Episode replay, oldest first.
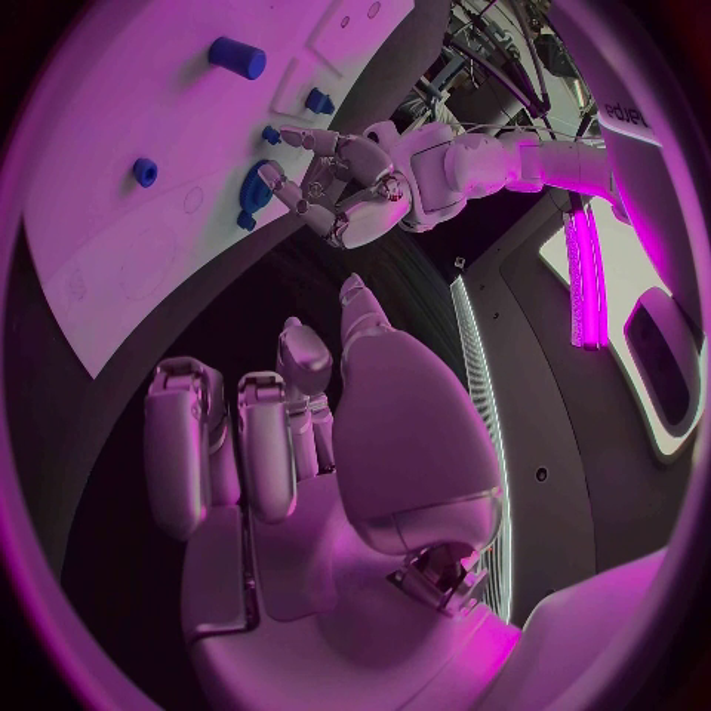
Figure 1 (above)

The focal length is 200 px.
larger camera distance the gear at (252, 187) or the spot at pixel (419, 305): the spot at pixel (419, 305)
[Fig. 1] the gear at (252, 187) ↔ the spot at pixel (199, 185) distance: 7.5 centimeters
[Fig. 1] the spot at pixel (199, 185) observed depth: 12.5 centimeters
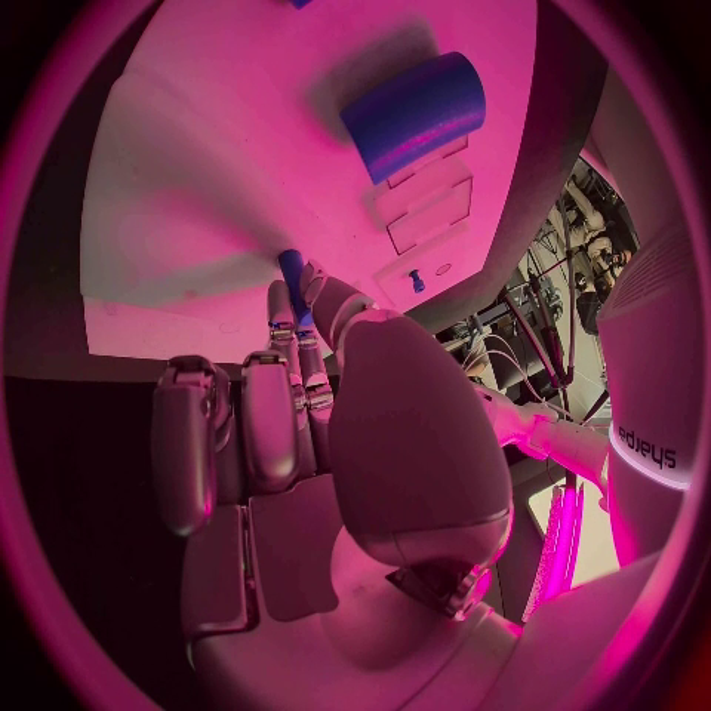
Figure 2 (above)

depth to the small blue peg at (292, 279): 12.6 centimeters
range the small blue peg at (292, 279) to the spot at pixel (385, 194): 7.6 centimeters
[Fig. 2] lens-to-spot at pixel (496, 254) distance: 25.9 centimeters
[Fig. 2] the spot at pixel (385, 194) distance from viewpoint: 11.2 centimeters
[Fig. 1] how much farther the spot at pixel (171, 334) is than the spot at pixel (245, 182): 3.5 centimeters
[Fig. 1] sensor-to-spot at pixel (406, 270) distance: 166.6 centimeters
